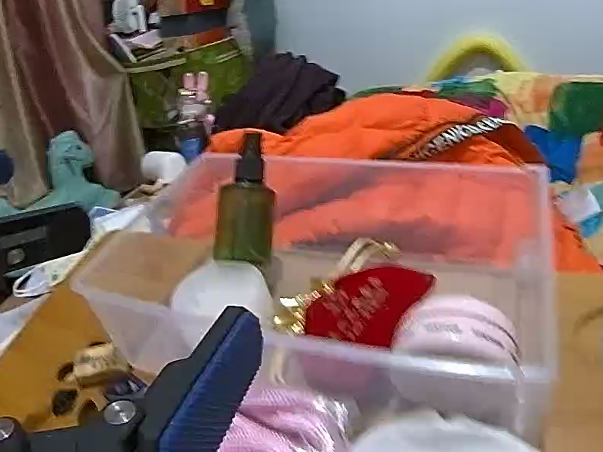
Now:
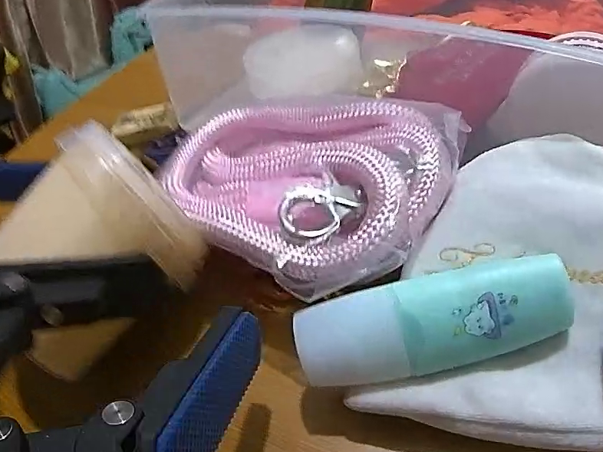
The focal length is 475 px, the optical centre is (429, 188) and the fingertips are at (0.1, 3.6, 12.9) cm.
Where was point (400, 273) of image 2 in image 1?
out of view
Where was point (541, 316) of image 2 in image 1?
out of view
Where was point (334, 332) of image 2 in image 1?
out of view
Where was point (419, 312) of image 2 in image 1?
out of view
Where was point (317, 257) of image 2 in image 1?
out of view
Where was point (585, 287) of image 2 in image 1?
out of view
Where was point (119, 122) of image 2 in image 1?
[78, 361]
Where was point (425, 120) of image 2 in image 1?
[322, 417]
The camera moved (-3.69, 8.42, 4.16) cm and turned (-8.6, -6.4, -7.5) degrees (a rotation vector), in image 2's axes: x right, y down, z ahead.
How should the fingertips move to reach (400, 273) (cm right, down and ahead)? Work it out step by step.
Same point in image 1: out of view, so can't triangulate
Depth by eye: about 12.9 cm
Right of the camera = (x - centre x) * depth / focal length = (400 - 429) * 12.9 / 475 = -0.8 cm
Down from the camera = (y - centre y) * depth / focal length = (273 - 188) * 12.9 / 475 = 2.3 cm
Offset = (right, down, depth) - fingertips = (-0.8, 2.3, 12.9) - (0.1, 3.6, 12.9) = (-0.9, -1.3, 0.0) cm
Would closing now pinch that exact spot? maybe
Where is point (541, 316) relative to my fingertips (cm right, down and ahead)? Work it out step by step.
Same point in image 1: out of view, so can't triangulate
Depth by eye: about 11.4 cm
Right of the camera: about 2.8 cm
Down from the camera: about 3.2 cm
Offset = (right, down, depth) - fingertips = (2.8, 3.2, 11.4) - (0.1, 3.6, 12.9) = (2.7, -0.4, -1.5) cm
Would closing now pinch that exact spot? maybe
